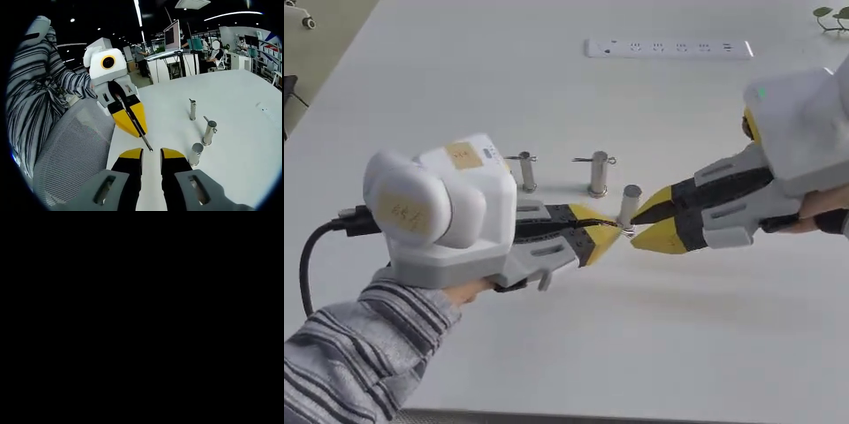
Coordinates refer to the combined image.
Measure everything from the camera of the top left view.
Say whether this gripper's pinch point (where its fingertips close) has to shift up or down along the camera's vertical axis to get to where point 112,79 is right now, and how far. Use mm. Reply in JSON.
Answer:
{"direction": "up", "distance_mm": 119}

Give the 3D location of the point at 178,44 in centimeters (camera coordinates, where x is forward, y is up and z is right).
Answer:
(50.5, 43.4, 21.9)

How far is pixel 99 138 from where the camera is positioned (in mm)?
271

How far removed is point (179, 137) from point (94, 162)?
250 mm

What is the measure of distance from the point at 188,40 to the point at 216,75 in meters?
1.432

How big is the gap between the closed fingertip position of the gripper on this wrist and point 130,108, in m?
0.069

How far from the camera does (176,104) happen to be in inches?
13.45

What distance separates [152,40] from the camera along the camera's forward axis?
3.689m

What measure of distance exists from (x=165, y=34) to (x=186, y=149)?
923mm

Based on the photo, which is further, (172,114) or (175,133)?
(172,114)

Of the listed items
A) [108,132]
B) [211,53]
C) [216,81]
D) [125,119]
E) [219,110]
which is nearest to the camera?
[125,119]

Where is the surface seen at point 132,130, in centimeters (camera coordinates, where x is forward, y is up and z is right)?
(12.3, -3.2, -1.9)

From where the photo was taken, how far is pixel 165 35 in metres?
0.683

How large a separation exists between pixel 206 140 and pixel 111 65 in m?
0.249

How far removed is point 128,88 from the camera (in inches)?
6.71

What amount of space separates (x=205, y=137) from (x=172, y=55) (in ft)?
1.930

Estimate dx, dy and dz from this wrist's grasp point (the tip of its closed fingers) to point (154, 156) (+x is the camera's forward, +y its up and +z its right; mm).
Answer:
(71, -52, 15)

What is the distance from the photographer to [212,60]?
1597 mm

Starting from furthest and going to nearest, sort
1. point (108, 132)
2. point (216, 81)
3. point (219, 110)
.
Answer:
point (216, 81)
point (108, 132)
point (219, 110)

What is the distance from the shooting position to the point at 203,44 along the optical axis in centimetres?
255.6

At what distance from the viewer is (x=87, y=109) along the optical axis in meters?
0.294

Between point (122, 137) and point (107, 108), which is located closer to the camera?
point (107, 108)

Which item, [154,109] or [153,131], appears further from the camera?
[154,109]

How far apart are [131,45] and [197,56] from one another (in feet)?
11.626

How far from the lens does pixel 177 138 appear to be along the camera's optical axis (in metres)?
0.218

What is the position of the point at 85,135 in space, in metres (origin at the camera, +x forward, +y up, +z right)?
(0.236, -0.087, -0.192)

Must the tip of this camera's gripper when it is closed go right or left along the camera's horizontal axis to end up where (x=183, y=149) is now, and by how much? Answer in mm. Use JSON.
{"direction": "right", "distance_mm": 81}
